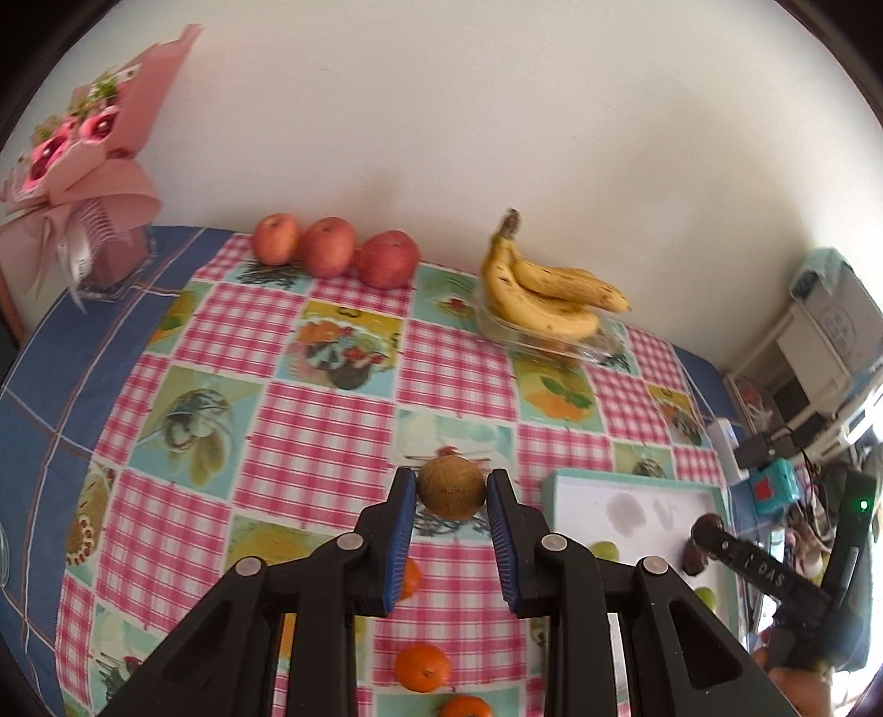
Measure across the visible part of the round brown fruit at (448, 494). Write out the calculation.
Real span ≈ 2.4 cm
Edges: (438, 515), (466, 459)
Apparent span = √((466 - 438)² + (515 - 459)²) = 63 px
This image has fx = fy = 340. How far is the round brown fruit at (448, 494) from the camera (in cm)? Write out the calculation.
Distance = focal length · real span / apparent span = 340 · 2.4 / 63 = 13.0 cm
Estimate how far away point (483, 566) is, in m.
0.251
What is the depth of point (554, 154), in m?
0.343
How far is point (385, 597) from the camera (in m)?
0.061
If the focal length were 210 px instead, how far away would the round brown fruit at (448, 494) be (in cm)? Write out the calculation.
Distance = focal length · real span / apparent span = 210 · 2.4 / 63 = 8.0 cm
